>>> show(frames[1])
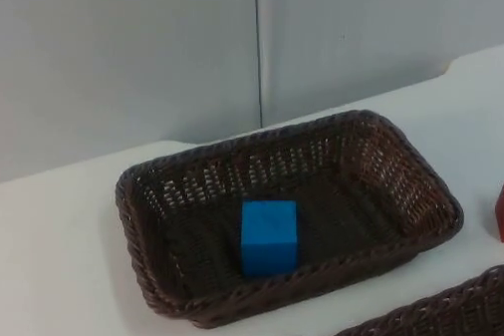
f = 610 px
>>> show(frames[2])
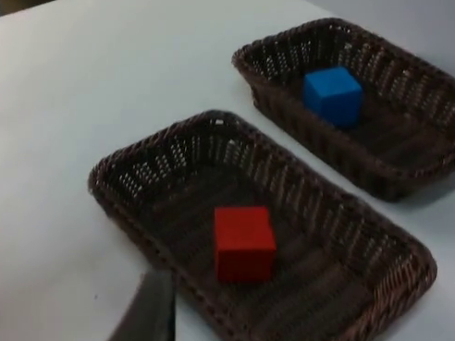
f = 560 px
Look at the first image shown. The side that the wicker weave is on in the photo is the right.
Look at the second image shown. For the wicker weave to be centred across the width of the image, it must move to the left.
